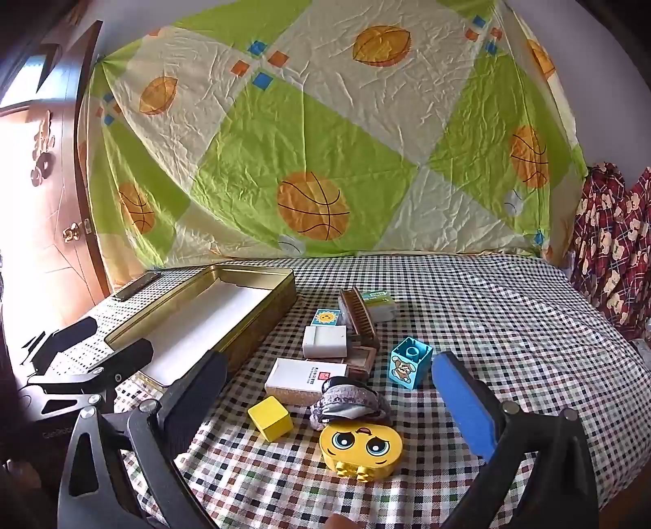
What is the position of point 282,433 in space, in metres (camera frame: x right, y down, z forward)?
(-0.041, 0.137, 0.192)

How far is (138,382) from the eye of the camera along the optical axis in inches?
9.40

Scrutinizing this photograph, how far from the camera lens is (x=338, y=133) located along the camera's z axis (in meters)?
0.445

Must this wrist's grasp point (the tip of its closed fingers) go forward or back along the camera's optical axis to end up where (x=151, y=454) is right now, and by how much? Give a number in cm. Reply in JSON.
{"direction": "back", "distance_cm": 8.7}

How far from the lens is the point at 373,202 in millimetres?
503

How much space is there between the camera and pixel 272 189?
0.506 metres

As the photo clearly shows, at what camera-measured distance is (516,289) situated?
0.379 metres

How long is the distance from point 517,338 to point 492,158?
40.6 cm

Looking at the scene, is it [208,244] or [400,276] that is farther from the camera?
[208,244]

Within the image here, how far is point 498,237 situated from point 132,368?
2.200 feet

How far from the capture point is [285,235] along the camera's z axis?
1.847 ft

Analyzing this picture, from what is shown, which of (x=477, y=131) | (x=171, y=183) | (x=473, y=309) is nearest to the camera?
(x=473, y=309)

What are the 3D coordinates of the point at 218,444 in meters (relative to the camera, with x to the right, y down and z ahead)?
(-0.101, 0.151, 0.178)

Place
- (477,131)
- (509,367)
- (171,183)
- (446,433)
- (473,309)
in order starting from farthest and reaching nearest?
(171,183), (477,131), (473,309), (509,367), (446,433)

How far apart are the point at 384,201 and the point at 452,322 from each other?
0.962ft

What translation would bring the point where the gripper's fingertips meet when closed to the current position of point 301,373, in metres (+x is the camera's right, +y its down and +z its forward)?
(-0.027, 0.055, 0.104)

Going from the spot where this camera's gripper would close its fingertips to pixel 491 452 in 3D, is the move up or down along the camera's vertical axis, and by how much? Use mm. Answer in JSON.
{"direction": "down", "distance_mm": 17}

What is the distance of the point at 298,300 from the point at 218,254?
0.321 m

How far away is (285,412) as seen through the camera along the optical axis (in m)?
0.192

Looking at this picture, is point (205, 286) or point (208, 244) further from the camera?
point (208, 244)

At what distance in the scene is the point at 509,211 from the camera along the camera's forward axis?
1.530 ft

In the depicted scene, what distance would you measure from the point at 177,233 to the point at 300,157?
38.4cm

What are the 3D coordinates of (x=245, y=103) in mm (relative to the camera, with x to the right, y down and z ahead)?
(-179, -382, 421)

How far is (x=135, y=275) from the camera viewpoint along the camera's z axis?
25.88 inches

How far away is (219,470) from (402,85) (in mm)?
661

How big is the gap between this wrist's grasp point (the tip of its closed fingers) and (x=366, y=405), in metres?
0.077

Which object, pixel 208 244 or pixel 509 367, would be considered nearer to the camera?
pixel 509 367
